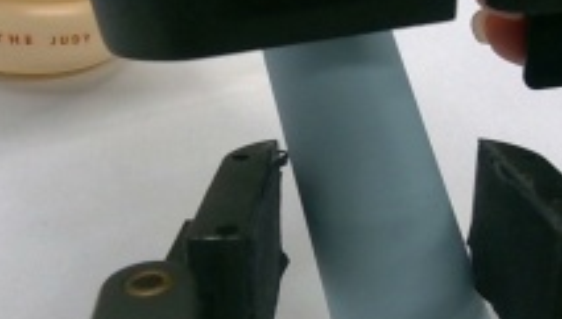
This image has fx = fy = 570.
| the surface at [19, 27] distance from the surface at [56, 225] | 7 centimetres |
| camera-to-surface at [196, 80] distance | 26 centimetres |
| nearer the camera, the surface at [114, 230] or the surface at [523, 270] | the surface at [523, 270] |
| camera-nearest of the surface at [56, 225] and the surface at [444, 301] | the surface at [444, 301] |
| the surface at [114, 230] to the surface at [523, 270] straight line | 14 centimetres |
